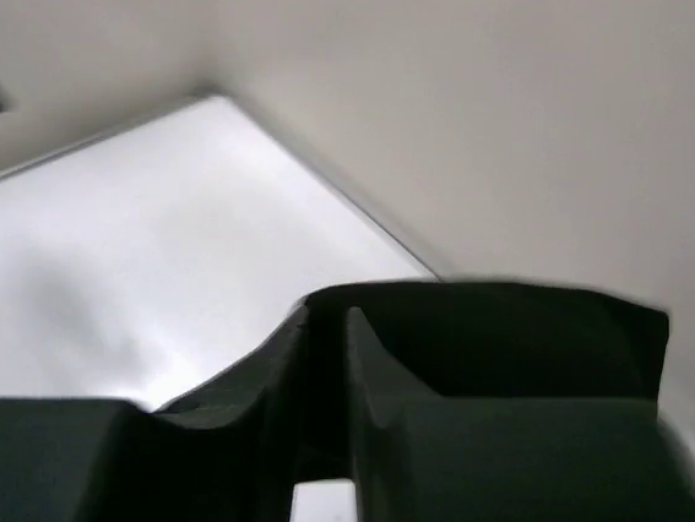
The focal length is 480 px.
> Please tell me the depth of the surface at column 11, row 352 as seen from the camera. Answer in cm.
64.0
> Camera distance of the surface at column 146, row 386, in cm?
63.8
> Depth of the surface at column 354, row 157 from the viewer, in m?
0.817
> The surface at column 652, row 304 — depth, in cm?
55.4
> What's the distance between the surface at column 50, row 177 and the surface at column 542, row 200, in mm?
784
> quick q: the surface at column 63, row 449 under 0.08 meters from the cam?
yes
